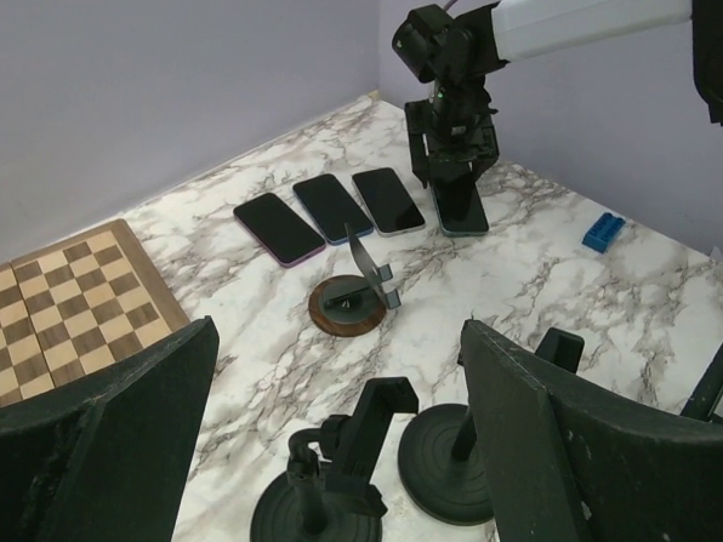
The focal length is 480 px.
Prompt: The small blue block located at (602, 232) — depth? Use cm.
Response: 65.0 centimetres

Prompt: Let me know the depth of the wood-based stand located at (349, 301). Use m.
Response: 0.570 metres

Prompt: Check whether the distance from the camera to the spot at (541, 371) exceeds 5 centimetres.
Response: yes

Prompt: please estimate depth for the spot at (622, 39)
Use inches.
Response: 24.5 inches

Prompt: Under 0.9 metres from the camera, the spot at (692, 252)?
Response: yes

